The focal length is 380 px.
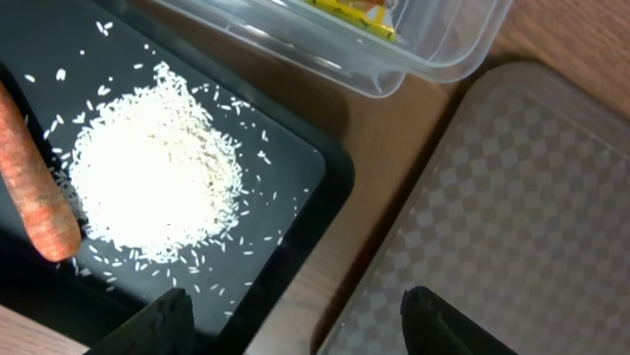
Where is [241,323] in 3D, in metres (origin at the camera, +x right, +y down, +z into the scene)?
(-0.052, 0.104, 0.270)

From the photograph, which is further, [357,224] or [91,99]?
[357,224]

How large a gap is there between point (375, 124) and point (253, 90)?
89 millimetres

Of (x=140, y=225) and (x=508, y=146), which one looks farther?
(x=508, y=146)

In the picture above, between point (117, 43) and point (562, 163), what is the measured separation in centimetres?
33.1

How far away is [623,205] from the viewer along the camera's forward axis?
12.43 inches

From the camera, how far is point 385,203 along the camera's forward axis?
11.26 inches

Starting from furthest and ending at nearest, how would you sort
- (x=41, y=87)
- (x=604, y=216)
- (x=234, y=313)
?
(x=604, y=216) > (x=234, y=313) > (x=41, y=87)

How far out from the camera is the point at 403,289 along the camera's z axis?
29.6 centimetres

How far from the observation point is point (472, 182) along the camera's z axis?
0.956 feet

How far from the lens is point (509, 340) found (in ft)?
1.046

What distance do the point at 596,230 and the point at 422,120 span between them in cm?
17.3

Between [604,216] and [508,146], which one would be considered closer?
[508,146]

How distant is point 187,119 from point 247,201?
0.068 m

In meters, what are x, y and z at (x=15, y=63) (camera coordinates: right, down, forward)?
(-0.189, -0.072, 0.228)

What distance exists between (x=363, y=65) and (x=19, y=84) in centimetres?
22.1

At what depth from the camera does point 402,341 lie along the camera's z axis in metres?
0.304

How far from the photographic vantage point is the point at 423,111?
0.279m

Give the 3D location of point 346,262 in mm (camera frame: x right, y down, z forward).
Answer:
(23, 63, 289)

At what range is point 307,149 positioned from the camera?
268 millimetres

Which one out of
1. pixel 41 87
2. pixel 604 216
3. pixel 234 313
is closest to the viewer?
pixel 41 87

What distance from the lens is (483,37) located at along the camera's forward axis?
167mm

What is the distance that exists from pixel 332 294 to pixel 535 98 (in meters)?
0.209
